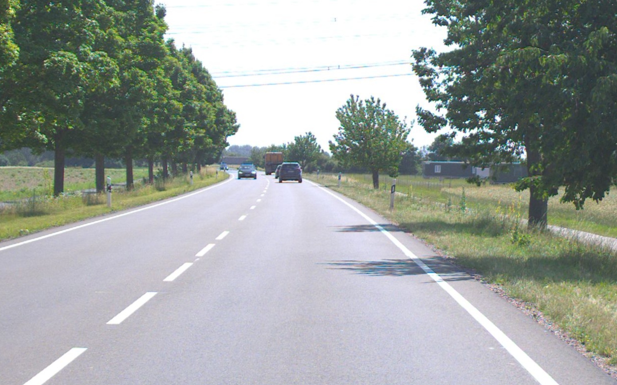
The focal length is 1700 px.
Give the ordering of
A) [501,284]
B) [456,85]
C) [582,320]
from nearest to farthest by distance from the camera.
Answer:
[582,320] → [501,284] → [456,85]

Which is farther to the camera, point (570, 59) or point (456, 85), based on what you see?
point (456, 85)

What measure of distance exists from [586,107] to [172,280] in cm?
769

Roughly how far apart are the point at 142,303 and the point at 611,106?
9.51 meters

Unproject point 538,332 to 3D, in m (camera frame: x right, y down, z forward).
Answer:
(2.08, 1.26, 15.36)

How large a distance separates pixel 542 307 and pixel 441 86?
26.2 metres

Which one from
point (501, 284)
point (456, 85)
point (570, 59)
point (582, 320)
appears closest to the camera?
point (582, 320)

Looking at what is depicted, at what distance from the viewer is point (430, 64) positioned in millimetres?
44006

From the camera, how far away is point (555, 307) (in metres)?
18.0

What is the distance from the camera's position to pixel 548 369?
495 inches

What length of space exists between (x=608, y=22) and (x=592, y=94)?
9.68 feet

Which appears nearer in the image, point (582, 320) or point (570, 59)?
point (582, 320)

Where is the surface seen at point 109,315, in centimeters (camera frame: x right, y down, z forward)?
(-196, 121, 1682)

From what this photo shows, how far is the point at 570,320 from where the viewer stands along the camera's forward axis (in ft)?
54.6

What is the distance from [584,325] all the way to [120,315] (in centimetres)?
452

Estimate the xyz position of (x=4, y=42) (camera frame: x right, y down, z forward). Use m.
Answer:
(-6.15, -3.01, 34.58)

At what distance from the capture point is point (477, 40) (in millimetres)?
40622

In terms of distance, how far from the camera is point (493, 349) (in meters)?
14.0

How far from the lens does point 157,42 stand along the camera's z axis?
64666 mm

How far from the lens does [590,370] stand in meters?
12.5

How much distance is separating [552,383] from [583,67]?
46.1 ft

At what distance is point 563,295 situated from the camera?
19327mm
